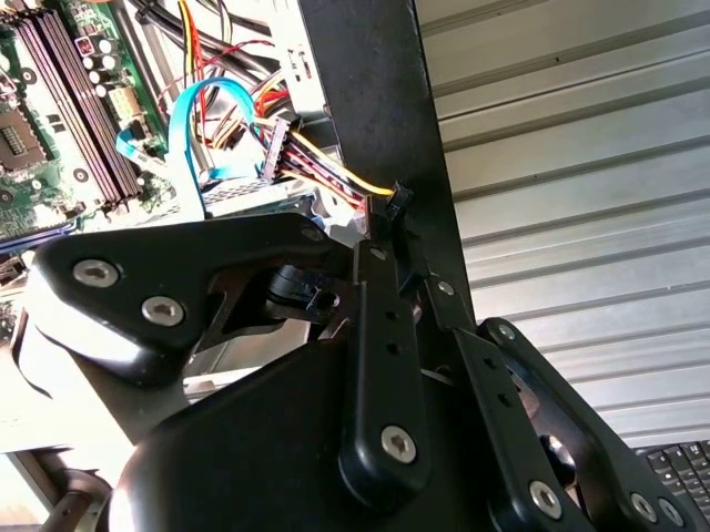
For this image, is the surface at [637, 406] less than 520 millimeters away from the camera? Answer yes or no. yes
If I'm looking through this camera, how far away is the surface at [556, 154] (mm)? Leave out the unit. 321
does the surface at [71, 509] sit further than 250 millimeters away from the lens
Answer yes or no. yes
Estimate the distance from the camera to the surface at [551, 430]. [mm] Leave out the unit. 100
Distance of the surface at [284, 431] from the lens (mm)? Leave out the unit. 68
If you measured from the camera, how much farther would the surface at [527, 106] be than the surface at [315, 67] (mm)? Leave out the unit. 157
